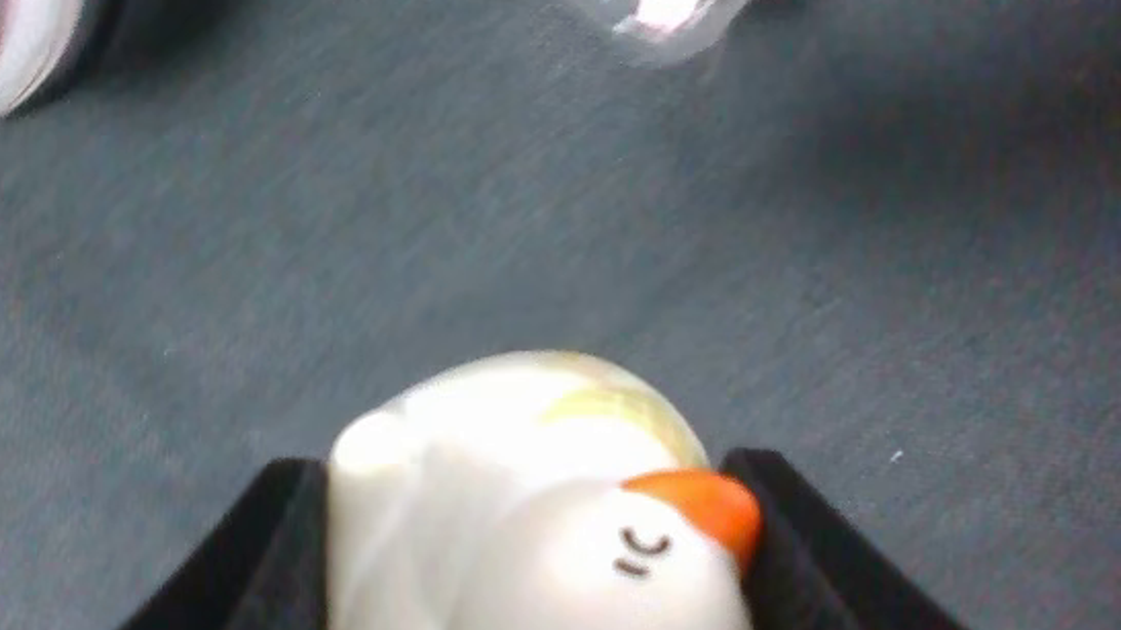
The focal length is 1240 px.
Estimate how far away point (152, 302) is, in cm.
32.4
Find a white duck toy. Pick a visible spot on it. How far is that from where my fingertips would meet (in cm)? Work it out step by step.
Where the fingertips would meet: pixel (510, 545), depth ≈ 12.4 cm
White duck toy: pixel (538, 550), depth ≈ 10.0 cm
Forward = object depth − fingertip depth = 10.0 − 12.4 = -2.4 cm
Right of the fingertips ≈ 0.2 cm
Down from the fingertips ≈ -0.5 cm
Straight-line distance = √(forward² + right² + down²) = √((-2.4)² + 0.2² + (-0.5)²) = 2.5 cm
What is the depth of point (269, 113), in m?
0.315
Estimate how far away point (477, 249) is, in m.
0.323
